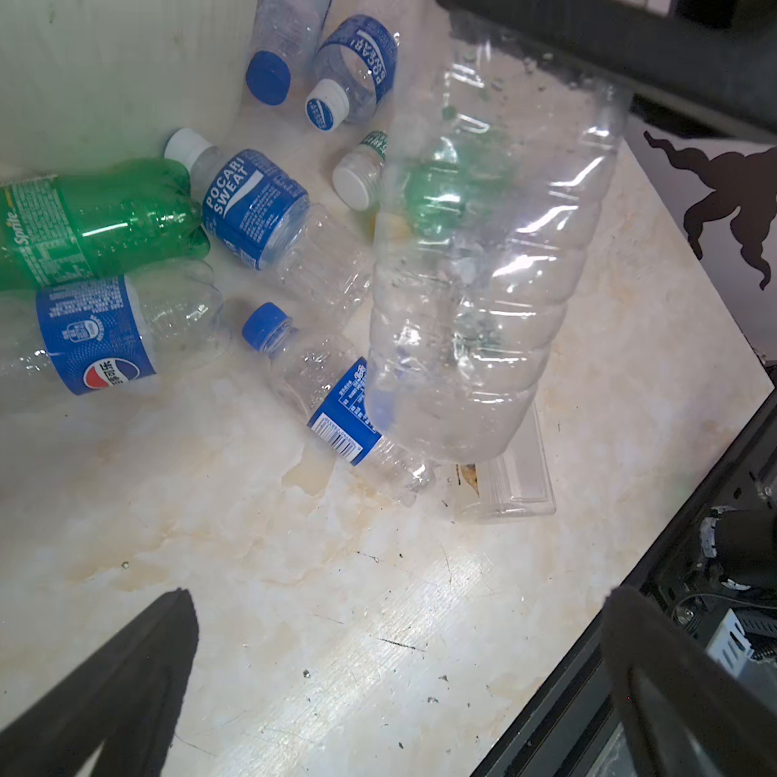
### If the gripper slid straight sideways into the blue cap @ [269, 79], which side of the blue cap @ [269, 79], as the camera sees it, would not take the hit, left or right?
Left.

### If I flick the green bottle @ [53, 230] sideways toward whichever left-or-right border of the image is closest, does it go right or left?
Left.

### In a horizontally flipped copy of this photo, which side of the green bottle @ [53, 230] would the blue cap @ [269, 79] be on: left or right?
Left.

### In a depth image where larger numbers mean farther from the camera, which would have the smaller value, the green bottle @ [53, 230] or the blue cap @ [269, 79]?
The green bottle.

